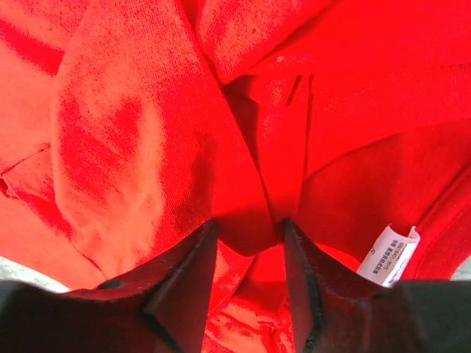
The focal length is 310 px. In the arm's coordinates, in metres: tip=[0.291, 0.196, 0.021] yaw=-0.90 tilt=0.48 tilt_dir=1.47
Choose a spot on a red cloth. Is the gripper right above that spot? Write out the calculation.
Red cloth: at (157, 117)
Spot straight below the gripper: (249, 228)
Offset right in the image ≈ -0.030 m
Offset up in the image ≈ 0.056 m
Image right, in the arm's axes = (cos(yaw), sin(yaw)) = (cos(-0.90), sin(-0.90)) = (0.622, -0.783)
Image up, in the arm's axes = (-sin(yaw), cos(yaw)) = (0.783, 0.622)
Move = offset right × image right + offset up × image up = -0.030 × (0.622, -0.783) + 0.056 × (0.783, 0.622) = (0.025, 0.058) m
Goal = tip + move = (0.291, 0.196) + (0.025, 0.058) = (0.316, 0.254) m
Distance to move = √(0.025² + 0.058²) = 0.063 m
Lined up (within 0.02 m)? 0.063 ≥ 0.02, so no
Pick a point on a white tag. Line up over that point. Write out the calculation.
White tag: at (384, 265)
Spot straight below the gripper: (249, 228)
Offset right in the image ≈ 0.060 m
Offset up in the image ≈ 0.006 m, after correcting for the viewing angle (in raw pixels, the point is below the landing spot)
Image right, in the arm's axes = (cos(yaw), sin(yaw)) = (cos(-0.90), sin(-0.90)) = (0.622, -0.783)
Image up, in the arm's axes = (-sin(yaw), cos(yaw)) = (0.783, 0.622)
Move = offset right × image right + offset up × image up = 0.060 × (0.622, -0.783) + 0.006 × (0.783, 0.622) = (0.042, -0.043) m
Goal = tip + move = (0.291, 0.196) + (0.042, -0.043) = (0.333, 0.153) m
Distance to move = √(0.042² + (-0.043)²) = 0.060 m
Lined up to begin with (within 0.02 m)? 0.060 ≥ 0.02, so no
